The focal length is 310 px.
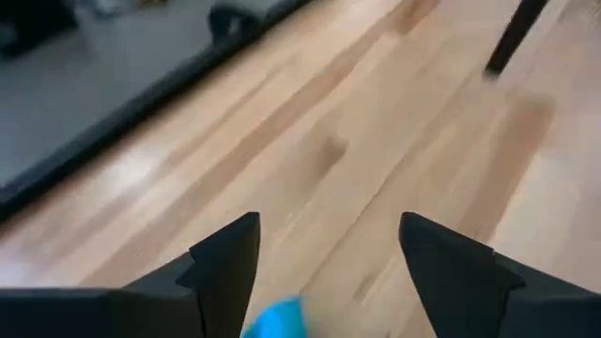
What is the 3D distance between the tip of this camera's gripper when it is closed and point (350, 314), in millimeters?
145

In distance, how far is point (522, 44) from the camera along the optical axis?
376 mm

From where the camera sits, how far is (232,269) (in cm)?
7.5

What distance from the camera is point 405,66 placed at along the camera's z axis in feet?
1.20

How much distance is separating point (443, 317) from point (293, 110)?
0.28 metres

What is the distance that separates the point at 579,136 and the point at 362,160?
21.6cm

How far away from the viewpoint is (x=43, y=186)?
11.43 inches

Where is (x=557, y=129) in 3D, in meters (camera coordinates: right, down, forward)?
(0.256, -0.043, 0.303)

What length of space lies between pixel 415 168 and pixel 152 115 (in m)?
0.29

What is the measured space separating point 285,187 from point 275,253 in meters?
0.06

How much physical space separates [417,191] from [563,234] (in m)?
0.12

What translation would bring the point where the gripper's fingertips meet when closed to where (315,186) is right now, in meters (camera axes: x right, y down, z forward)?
(0.002, -0.006, 0.175)

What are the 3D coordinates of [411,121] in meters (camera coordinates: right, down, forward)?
(0.114, -0.053, 0.320)

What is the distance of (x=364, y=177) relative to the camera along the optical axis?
286 mm

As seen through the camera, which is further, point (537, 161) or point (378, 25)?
point (378, 25)

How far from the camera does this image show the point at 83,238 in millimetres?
268

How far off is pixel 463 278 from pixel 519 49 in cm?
41.7

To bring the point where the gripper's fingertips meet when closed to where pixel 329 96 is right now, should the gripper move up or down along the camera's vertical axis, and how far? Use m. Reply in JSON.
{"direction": "up", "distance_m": 0.106}

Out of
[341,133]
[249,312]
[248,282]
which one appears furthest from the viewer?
[341,133]

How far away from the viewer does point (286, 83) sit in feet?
1.19

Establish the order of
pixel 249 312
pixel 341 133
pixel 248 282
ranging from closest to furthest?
pixel 248 282, pixel 249 312, pixel 341 133

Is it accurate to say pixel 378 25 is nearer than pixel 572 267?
No

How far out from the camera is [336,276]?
0.784 ft

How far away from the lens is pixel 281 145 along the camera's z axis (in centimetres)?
31.3

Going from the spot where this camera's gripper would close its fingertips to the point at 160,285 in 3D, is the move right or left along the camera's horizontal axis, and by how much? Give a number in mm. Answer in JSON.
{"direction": "left", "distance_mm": 37}

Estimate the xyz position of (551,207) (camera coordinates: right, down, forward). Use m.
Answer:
(0.215, 0.030, 0.260)
